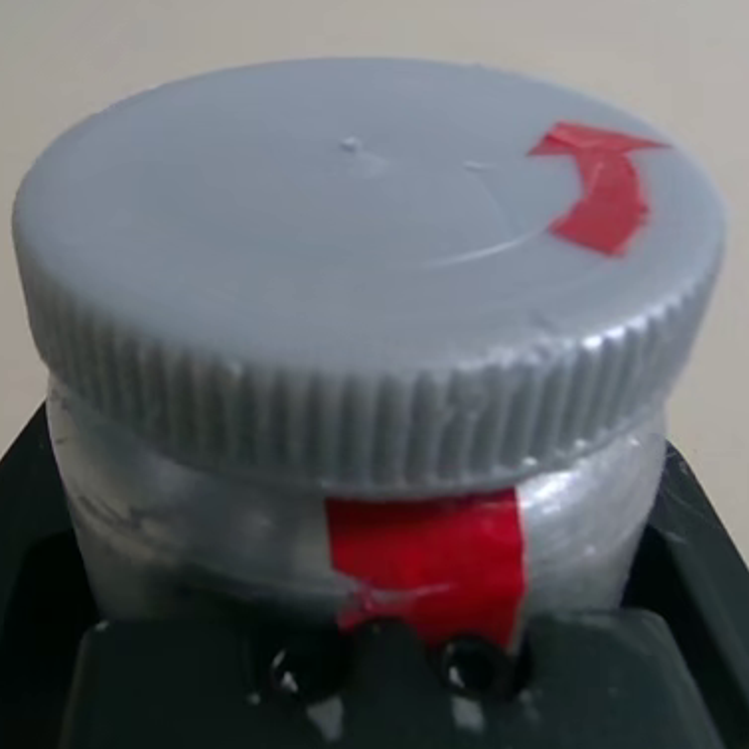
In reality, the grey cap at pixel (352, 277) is 5.5 centimetres wide.
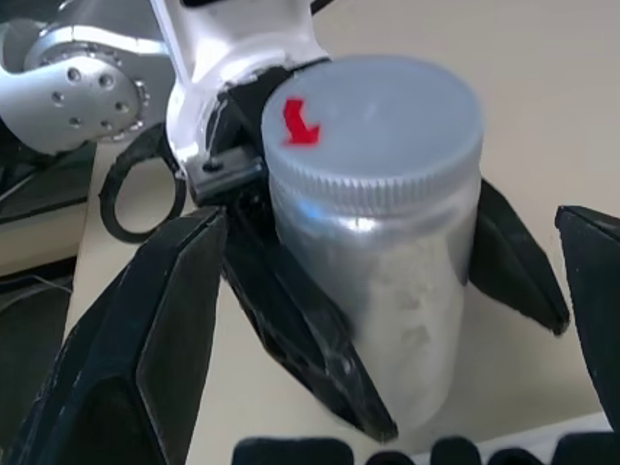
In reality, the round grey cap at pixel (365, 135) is 4.9 centimetres wide.
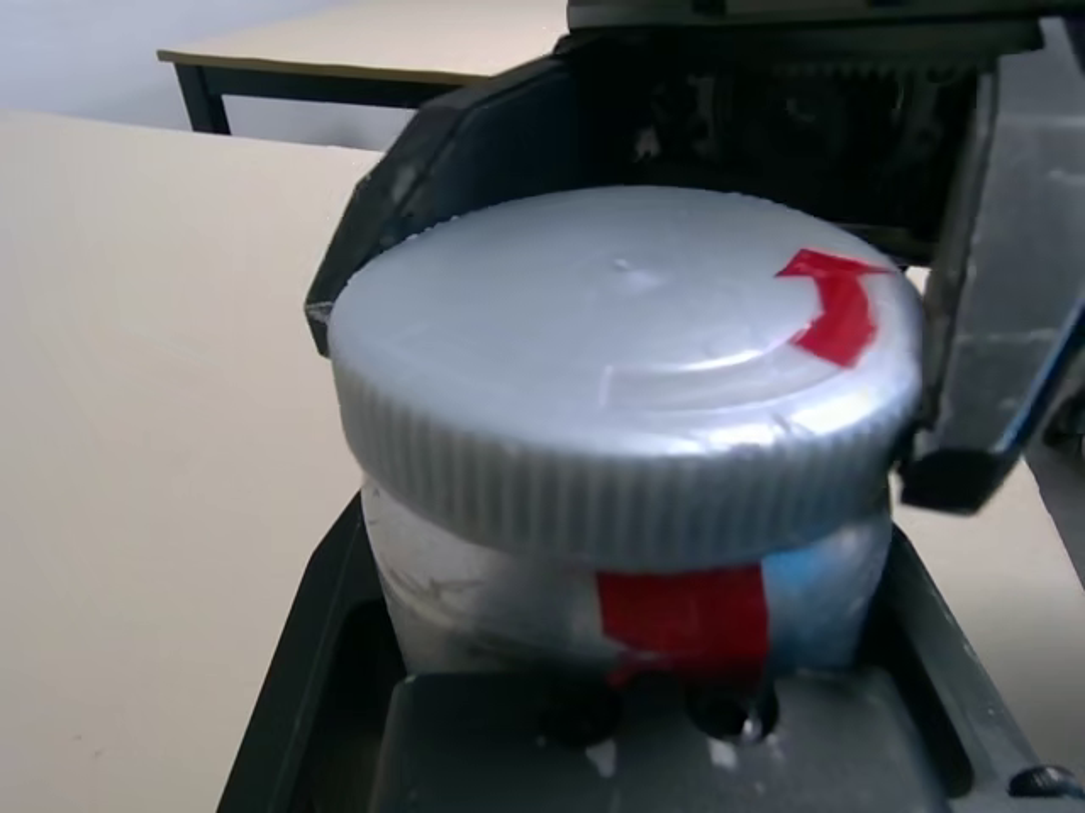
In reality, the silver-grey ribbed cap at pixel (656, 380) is 5.6 centimetres wide.
